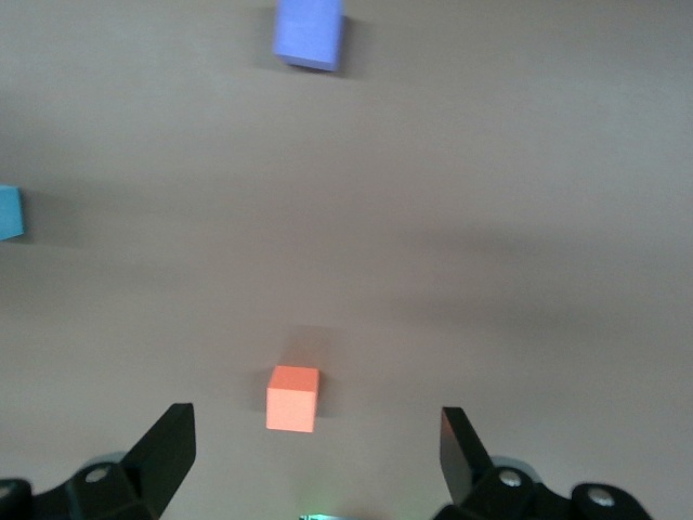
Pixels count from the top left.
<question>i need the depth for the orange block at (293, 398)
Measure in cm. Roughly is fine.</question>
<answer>Approx. 54 centimeters</answer>
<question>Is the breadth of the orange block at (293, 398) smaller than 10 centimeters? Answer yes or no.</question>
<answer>Yes</answer>
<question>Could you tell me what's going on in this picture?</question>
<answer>A few small coloured blocks sit spread out on a plain grey surface, with the two dark fingers of a gripper reaching in from the bottom corners.</answer>
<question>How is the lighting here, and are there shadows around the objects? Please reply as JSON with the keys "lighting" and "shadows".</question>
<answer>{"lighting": "soft and fairly dim", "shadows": true}</answer>
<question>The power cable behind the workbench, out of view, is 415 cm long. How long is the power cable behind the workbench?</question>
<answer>The power cable is 415 cm long.</answer>
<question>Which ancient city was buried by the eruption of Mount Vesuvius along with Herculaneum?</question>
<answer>Pompeii</answer>
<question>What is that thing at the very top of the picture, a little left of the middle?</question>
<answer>A blue block</answer>
